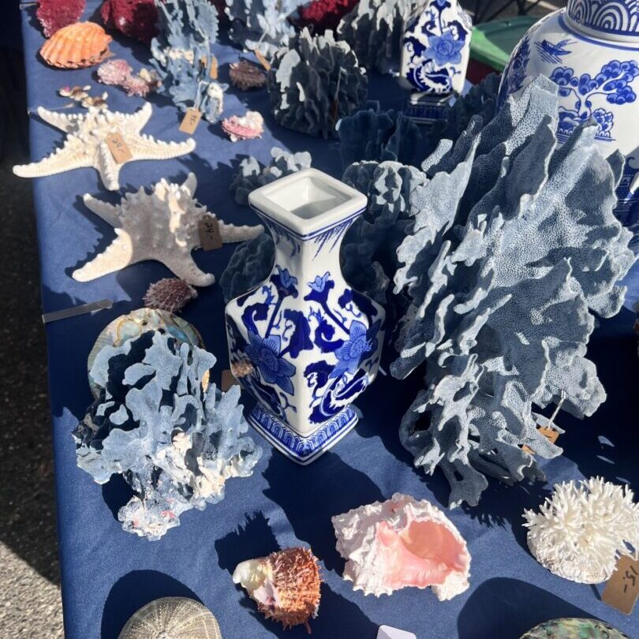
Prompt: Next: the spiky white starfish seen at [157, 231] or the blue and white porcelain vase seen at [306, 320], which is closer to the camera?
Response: the blue and white porcelain vase

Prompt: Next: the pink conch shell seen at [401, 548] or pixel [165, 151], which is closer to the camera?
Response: the pink conch shell seen at [401, 548]

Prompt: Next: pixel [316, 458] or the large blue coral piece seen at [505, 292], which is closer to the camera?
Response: the large blue coral piece seen at [505, 292]

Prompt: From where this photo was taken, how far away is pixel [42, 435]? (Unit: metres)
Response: 1.285 metres

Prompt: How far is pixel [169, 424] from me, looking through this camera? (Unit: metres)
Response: 0.731 metres

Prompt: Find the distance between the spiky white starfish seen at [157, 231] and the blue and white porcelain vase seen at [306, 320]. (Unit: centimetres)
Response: 36.8 centimetres

